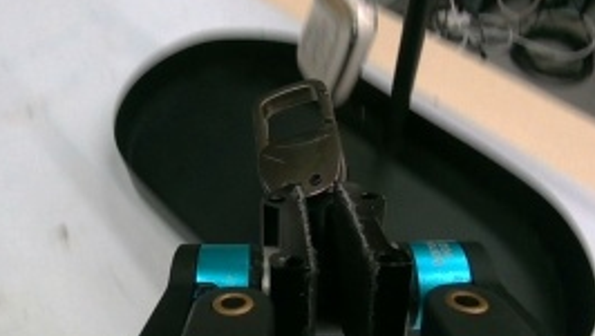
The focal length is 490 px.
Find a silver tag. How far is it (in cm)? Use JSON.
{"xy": [336, 23], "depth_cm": 22.5}
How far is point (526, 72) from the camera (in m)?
1.254
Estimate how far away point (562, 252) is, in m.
0.254
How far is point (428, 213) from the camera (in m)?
0.285
